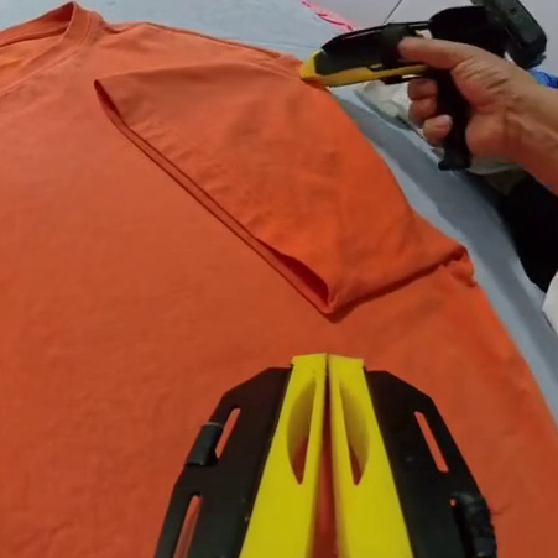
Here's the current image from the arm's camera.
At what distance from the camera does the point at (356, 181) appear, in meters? 0.247 meters
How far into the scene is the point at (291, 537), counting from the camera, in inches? 2.2 inches
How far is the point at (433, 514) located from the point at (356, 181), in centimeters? 22.5 centimeters
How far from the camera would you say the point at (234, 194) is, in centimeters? 21.0 centimeters
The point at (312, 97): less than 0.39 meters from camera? yes
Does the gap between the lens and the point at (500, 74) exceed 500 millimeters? no
